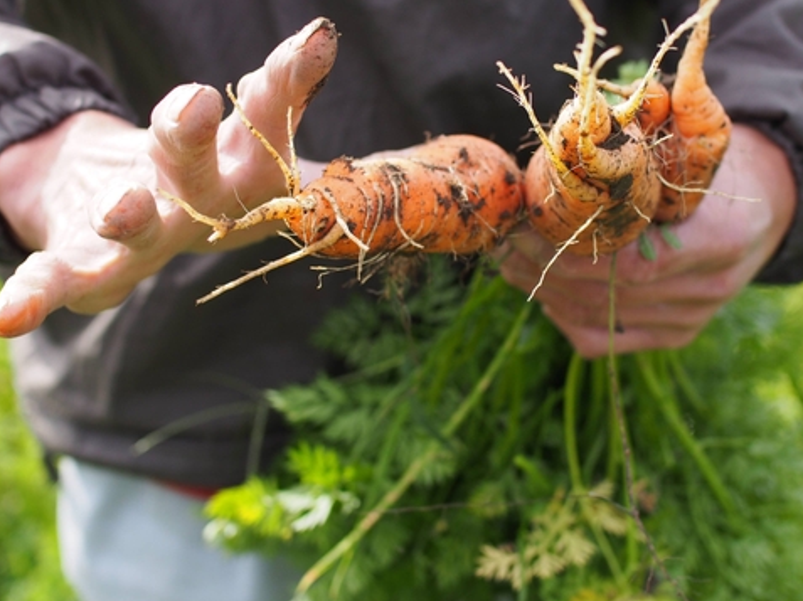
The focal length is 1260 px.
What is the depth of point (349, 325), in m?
0.641
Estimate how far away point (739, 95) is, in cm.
59.1
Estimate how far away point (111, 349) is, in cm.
64.7
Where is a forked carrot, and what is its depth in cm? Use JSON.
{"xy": [391, 206], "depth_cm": 48.9}
